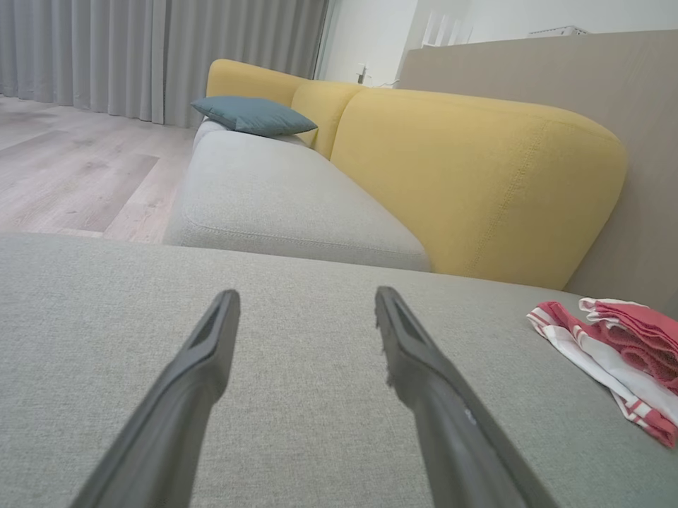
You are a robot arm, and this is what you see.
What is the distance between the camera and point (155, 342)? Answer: 263 mm.
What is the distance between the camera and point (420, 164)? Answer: 967 mm.
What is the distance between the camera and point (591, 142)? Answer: 700 mm.
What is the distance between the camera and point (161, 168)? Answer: 1980 mm.
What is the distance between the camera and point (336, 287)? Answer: 427 mm.
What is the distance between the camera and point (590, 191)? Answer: 730 mm.
